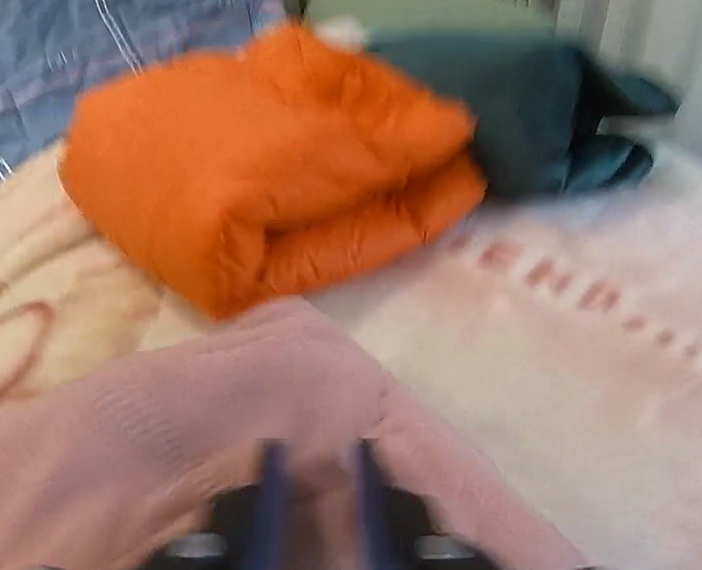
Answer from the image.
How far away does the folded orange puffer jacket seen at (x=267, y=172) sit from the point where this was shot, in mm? About 241 millimetres
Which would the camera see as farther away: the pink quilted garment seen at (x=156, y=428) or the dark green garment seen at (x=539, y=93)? The dark green garment
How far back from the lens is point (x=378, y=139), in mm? About 276 millimetres
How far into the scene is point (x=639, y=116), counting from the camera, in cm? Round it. About 36 centimetres
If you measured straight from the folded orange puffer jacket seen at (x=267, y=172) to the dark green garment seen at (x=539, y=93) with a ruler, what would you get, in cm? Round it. About 19 centimetres
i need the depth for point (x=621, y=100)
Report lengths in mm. About 349 millimetres
